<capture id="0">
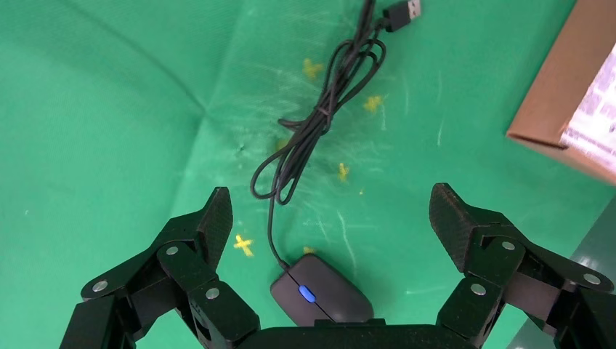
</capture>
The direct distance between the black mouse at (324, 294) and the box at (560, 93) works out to 25.6 cm.
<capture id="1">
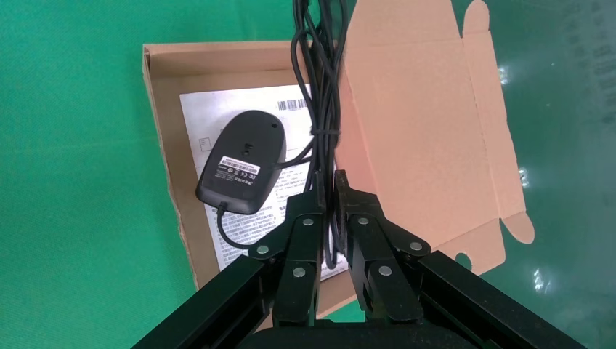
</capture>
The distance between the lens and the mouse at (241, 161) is 26.2 cm.
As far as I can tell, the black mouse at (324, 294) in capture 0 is 28.7 cm from the camera.
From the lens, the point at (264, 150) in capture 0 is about 23.9 cm away.
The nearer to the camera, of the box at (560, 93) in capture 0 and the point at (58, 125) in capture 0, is the point at (58, 125) in capture 0.
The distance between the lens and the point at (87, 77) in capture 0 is 19.7 cm.
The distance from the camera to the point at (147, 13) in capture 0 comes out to 19.3 cm.
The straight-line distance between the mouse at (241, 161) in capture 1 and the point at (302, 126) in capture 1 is 9.9 cm.
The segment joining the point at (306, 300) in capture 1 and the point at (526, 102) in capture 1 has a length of 58.1 cm.
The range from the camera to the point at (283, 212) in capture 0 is 26.1 cm.
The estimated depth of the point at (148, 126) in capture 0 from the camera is 21.5 cm.
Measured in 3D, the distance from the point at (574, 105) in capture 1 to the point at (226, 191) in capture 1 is 67.1 cm.
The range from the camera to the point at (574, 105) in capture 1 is 58.7 cm.
